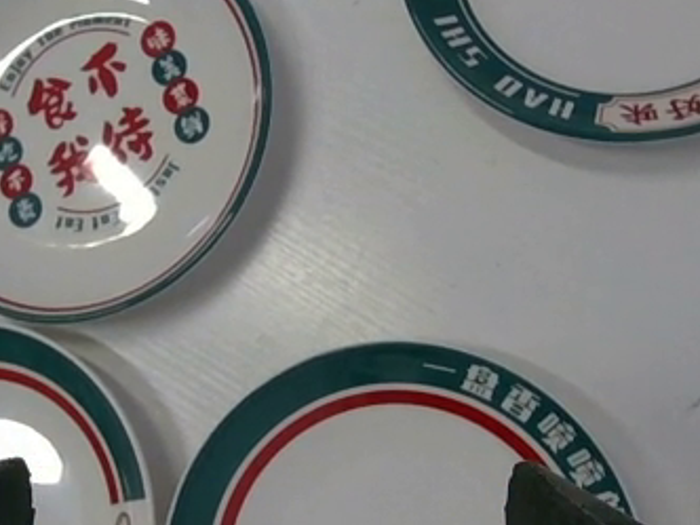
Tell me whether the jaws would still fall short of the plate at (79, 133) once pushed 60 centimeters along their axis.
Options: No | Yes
No
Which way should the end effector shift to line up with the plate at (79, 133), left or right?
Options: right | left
left
